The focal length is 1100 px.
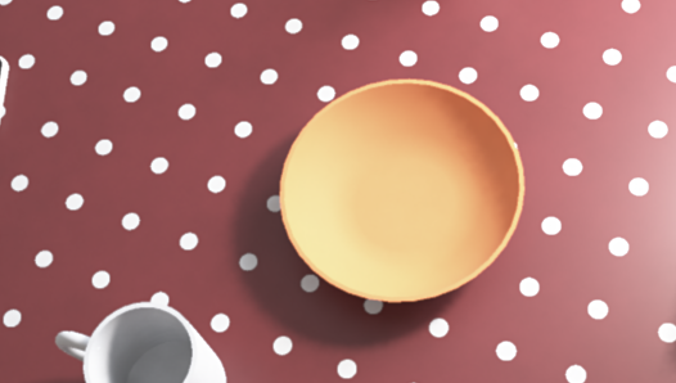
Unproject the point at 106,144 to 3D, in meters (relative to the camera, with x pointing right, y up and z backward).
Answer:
(-0.182, 0.037, -0.873)

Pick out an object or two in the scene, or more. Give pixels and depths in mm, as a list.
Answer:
- mug (151, 370): 784 mm
- bowl (401, 190): 816 mm

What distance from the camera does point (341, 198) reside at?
820 millimetres

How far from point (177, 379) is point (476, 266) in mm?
224

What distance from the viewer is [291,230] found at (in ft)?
2.56

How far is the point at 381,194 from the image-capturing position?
2.681 feet

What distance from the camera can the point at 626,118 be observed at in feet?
2.69

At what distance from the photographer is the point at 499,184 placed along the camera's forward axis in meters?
0.79

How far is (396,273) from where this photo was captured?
0.79 metres

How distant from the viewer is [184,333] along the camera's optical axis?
76.7 centimetres

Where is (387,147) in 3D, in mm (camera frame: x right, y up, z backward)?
(37, 33, -832)

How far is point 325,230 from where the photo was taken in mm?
803
